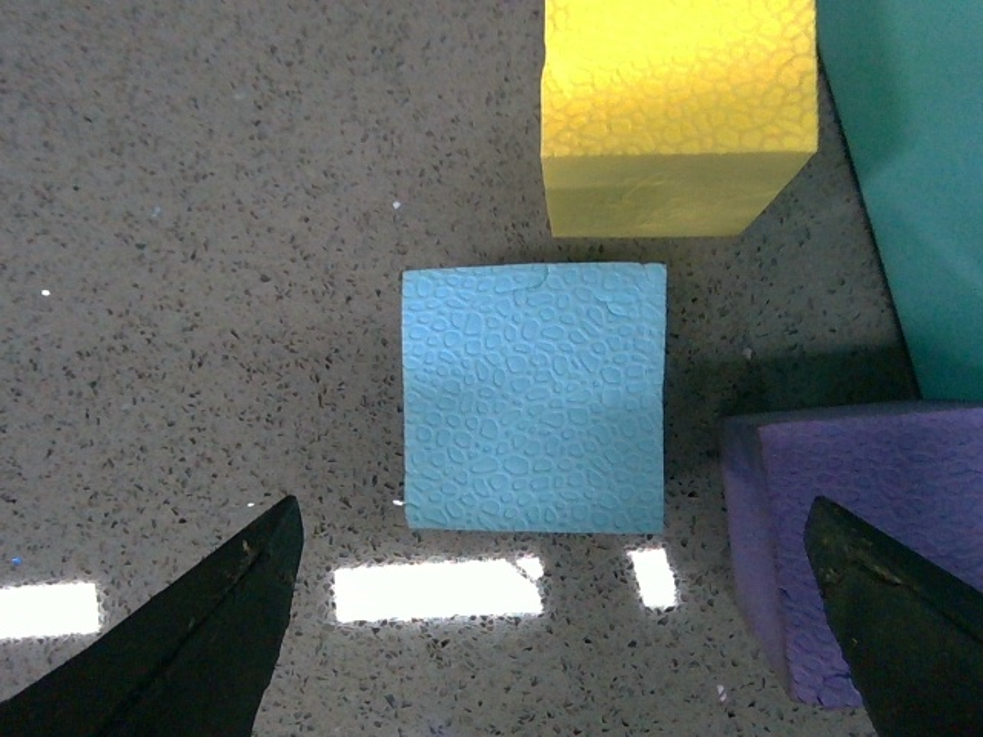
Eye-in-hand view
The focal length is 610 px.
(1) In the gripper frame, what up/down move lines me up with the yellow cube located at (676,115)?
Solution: up 5.3 centimeters
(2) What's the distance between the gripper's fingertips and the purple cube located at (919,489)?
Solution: 8.2 centimeters
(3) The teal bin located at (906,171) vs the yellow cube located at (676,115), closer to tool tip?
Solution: the yellow cube
